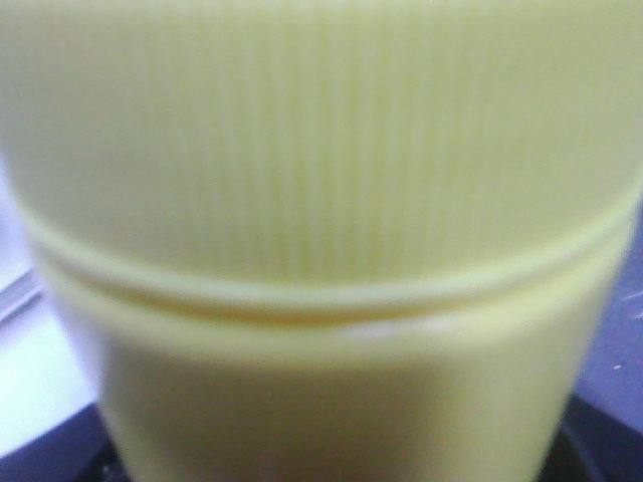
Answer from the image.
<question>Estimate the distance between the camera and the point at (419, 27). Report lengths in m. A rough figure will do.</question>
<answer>0.13</answer>
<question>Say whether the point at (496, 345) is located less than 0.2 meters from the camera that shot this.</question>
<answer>yep</answer>
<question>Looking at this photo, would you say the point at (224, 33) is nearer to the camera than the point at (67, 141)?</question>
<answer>yep</answer>
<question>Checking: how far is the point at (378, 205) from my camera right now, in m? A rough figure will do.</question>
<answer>0.14</answer>
